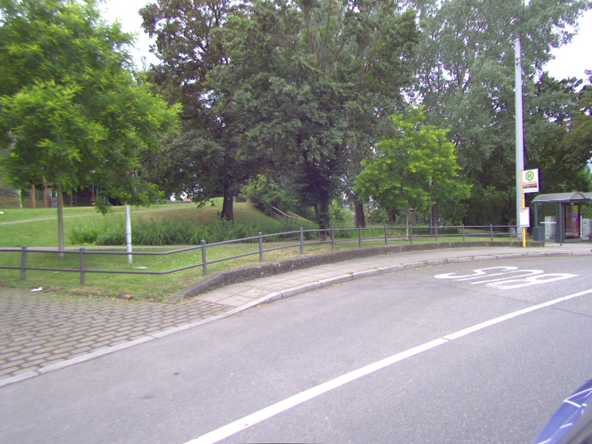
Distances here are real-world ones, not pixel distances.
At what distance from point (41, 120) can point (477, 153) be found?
90.7ft

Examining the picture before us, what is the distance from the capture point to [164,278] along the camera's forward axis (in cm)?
720

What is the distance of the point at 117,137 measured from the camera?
12115 mm

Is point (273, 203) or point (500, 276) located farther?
point (273, 203)

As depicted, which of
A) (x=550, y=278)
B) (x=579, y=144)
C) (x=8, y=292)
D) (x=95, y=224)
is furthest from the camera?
(x=579, y=144)

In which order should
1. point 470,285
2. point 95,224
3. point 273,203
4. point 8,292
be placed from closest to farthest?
1. point 8,292
2. point 470,285
3. point 95,224
4. point 273,203

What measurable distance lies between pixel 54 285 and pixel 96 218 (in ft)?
53.3

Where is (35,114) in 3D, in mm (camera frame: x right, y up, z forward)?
(-5834, 2312, 7947)

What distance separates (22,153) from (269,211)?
25.2 meters

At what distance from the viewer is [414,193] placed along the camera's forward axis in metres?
18.3

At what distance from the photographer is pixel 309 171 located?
12.9 m

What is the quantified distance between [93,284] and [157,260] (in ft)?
8.27

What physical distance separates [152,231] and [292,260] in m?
10.7

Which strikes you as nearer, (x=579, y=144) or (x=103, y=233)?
(x=103, y=233)

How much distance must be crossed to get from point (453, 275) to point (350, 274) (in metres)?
2.81

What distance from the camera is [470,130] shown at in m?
25.7

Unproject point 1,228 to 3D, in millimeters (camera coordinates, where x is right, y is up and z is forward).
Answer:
(-14651, -337, 17665)

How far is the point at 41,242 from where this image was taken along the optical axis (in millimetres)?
16657

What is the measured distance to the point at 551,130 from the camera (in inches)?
1141

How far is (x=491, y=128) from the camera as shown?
2754 centimetres

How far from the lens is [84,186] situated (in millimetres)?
13123

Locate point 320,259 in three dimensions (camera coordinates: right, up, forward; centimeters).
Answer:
(65, -99, 1008)
